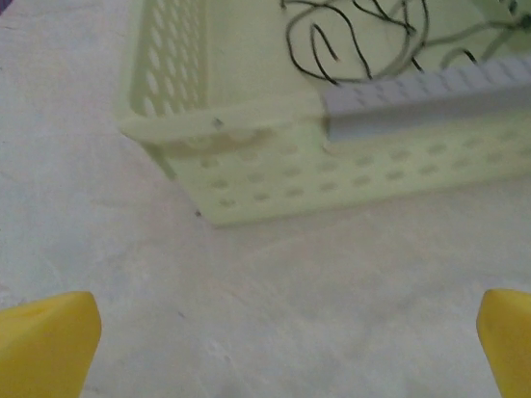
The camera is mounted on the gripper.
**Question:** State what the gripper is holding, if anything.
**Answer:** Nothing; the gripper is empty

**Question:** What is the current distance between the fingertips and the grey strip at (454, 91)? (in cm)
**Answer:** 7.6

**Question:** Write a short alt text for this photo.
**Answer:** Pale green plastic basket with dark wires inside

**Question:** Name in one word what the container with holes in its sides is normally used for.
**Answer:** Storage

